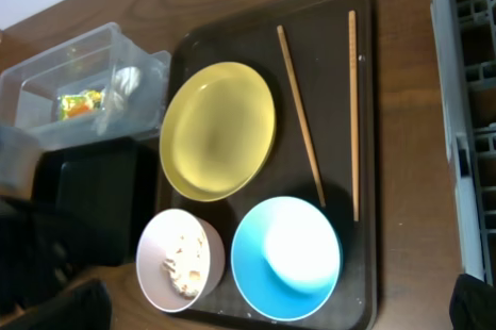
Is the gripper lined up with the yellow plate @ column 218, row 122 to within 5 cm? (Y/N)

N

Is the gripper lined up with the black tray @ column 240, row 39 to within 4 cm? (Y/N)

N

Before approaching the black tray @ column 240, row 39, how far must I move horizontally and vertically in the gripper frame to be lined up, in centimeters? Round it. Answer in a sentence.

The gripper should go 5 cm to the left and 5 cm up.

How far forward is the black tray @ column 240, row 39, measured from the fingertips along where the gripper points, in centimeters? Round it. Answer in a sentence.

The forward offset of the black tray @ column 240, row 39 from the gripper's fingertips along the tool axis is 43 cm.

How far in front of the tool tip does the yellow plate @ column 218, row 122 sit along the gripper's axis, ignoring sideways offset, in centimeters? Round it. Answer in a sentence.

Looking down the gripper's axis, the fingertips are behind the yellow plate @ column 218, row 122 by 38 cm.

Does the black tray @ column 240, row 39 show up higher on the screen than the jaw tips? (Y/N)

Y.

